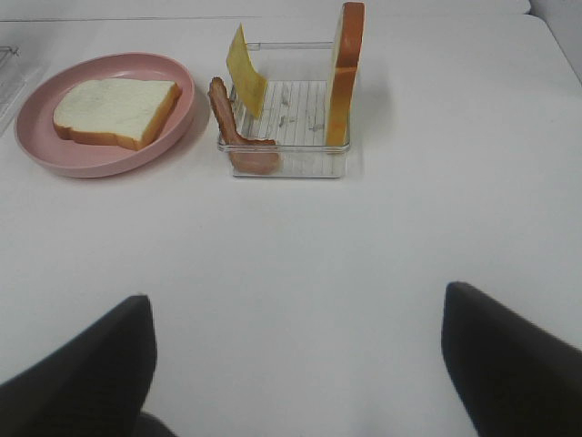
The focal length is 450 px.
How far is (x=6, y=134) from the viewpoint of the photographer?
0.56 meters

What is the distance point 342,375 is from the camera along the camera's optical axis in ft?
1.13

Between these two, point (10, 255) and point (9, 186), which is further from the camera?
point (9, 186)

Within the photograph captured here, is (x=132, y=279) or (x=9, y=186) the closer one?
(x=132, y=279)

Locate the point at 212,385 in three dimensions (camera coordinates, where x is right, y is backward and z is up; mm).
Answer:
(-59, -346, -139)

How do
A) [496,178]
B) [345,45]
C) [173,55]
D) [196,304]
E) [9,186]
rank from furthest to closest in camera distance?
[173,55] > [9,186] > [496,178] > [345,45] > [196,304]

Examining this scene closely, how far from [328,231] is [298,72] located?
24.9 cm

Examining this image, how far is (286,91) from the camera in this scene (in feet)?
1.90

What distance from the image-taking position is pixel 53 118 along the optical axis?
1.788 ft

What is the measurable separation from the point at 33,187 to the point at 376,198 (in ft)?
1.20

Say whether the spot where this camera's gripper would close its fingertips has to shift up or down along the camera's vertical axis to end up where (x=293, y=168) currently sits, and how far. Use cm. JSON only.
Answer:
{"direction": "up", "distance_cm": 6.6}

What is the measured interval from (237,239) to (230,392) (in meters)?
0.14

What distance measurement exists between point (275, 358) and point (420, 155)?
26.6cm

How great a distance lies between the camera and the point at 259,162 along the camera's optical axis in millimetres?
466

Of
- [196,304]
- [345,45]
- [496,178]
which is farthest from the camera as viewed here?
[496,178]

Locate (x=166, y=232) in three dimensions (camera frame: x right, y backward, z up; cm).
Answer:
(-12.1, -44.4, -3.0)

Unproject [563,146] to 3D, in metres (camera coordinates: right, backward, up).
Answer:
(0.289, -0.487, 0.059)

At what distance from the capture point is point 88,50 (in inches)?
26.34

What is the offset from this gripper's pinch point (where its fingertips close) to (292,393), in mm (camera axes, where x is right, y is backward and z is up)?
(1, -217, -110)

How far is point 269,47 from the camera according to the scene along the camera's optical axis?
1.842 feet

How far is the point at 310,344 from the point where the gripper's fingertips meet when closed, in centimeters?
25.4

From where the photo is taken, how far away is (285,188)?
47.1cm

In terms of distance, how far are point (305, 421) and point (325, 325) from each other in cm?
7.3

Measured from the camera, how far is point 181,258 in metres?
0.42

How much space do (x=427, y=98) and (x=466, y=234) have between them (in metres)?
0.20

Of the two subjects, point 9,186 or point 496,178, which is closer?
point 496,178

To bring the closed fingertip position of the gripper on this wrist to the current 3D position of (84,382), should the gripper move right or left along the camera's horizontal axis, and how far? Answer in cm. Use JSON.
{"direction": "left", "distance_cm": 3.8}
